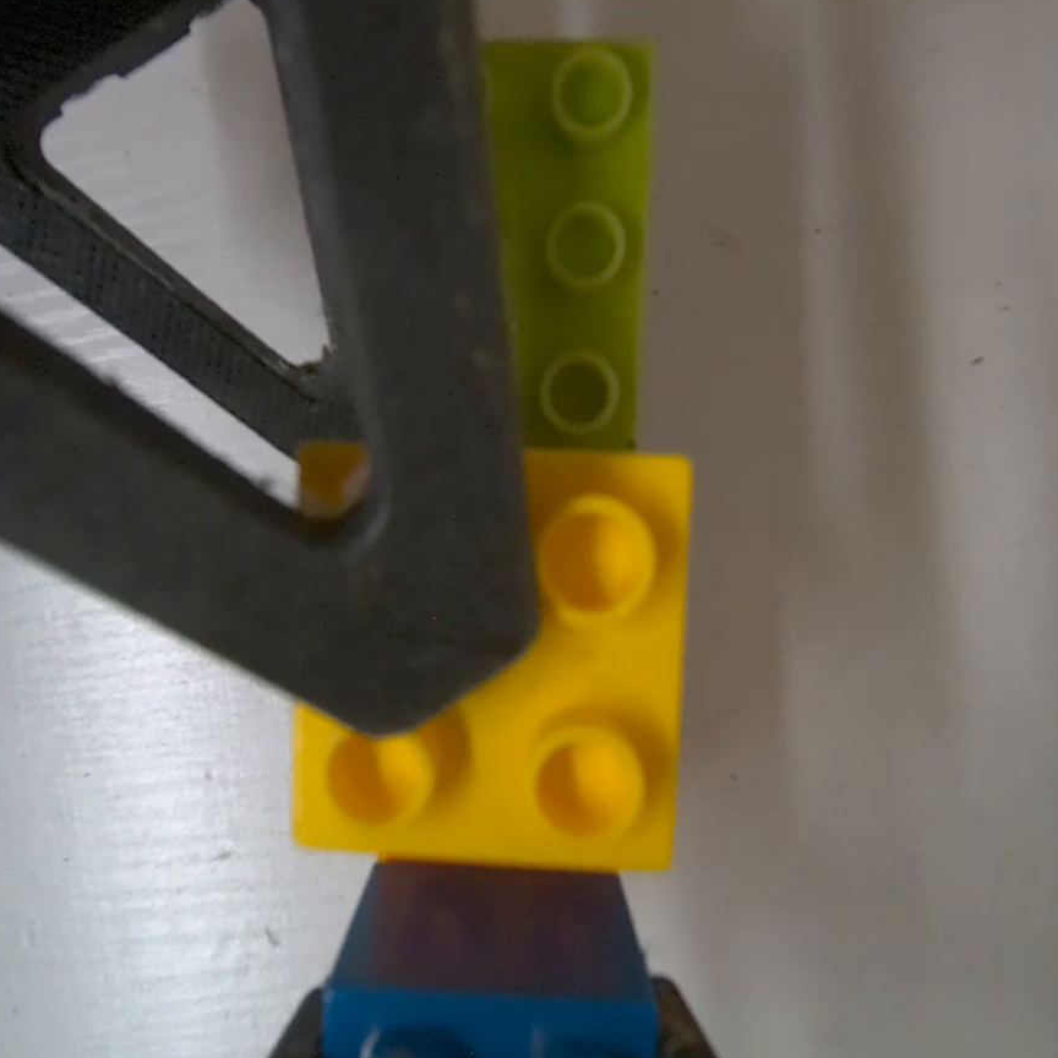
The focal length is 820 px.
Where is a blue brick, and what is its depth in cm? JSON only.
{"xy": [492, 1013], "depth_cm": 7.4}
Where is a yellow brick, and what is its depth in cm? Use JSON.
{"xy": [533, 778], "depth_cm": 7.0}
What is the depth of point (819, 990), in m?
0.168
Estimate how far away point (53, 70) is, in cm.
9.5
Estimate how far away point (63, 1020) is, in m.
0.172
